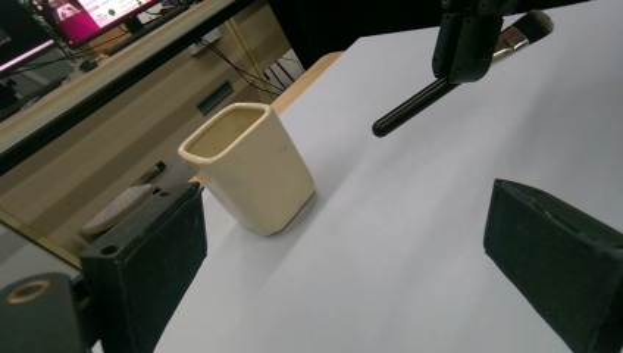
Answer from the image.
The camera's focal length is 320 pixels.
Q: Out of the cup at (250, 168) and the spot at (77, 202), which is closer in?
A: I'd say the cup at (250, 168).
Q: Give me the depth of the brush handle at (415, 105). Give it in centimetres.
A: About 21.0 cm.
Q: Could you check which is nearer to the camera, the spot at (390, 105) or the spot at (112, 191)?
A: Looks like the spot at (390, 105).
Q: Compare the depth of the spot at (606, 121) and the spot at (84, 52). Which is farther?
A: The spot at (84, 52) is the more distant one.
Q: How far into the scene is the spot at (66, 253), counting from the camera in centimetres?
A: It's about 120.3 cm away.
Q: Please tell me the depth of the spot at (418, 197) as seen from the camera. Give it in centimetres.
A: Estimated at 28.2 cm.
